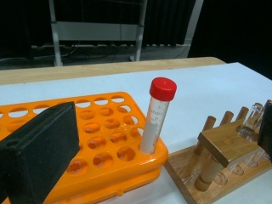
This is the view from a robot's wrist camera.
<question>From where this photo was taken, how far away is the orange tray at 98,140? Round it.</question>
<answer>0.19 m</answer>
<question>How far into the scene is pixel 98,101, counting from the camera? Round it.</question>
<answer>0.32 m</answer>
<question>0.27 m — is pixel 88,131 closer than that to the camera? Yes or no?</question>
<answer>yes</answer>
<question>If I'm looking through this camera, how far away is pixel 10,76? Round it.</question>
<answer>0.38 m</answer>
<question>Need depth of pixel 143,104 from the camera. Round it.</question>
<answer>0.33 m</answer>
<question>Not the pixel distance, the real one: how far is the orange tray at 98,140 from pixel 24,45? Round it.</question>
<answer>1.55 m</answer>
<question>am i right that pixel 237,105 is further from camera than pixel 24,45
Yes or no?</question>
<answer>no</answer>
